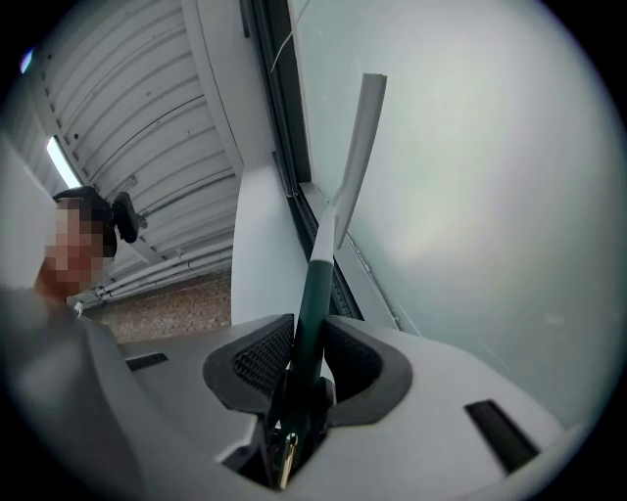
Now determine: pixel [183, 199] or pixel [199, 213], which is farther from the camera?

pixel [199, 213]

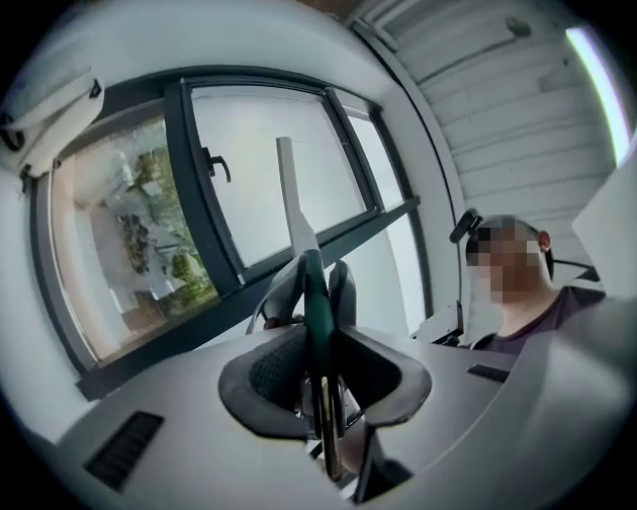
Now determine: pixel [297, 133] or pixel [195, 321], which is farther from the camera?

pixel [297, 133]

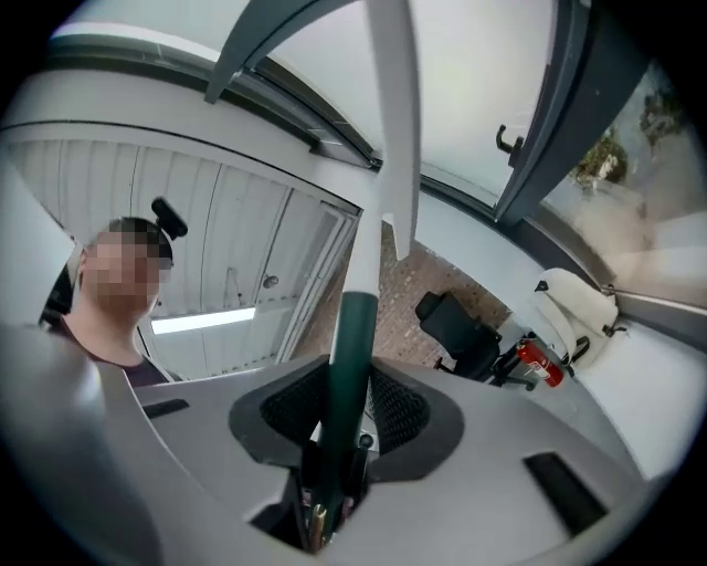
Now determine: pixel [434, 264] or the green handle located at [350, 354], which is farther from the camera?

pixel [434, 264]

